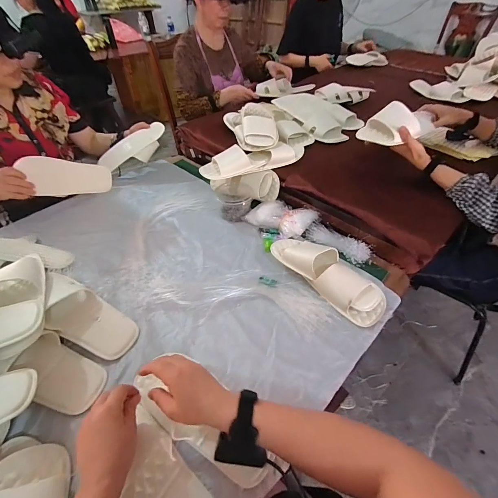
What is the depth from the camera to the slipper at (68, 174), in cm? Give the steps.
Opposite edges: (14, 168), (110, 171)
True size across the view ≈ 30.3 cm
Apparent size = √((110 − 14)² + (171 − 168)²) = 96 px
Focal length ≈ 290 px
Distance = focal length × true size ÷ apparent size = 290 × 30.3 ÷ 96 = 91.5 cm
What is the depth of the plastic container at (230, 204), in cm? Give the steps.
Opposite edges: (230, 181), (230, 221)
True size across the view ≈ 12.2 cm
Apparent size = 221 − 181 = 40 px
Distance = focal length × true size ÷ apparent size = 290 × 12.2 ÷ 40 = 88.5 cm
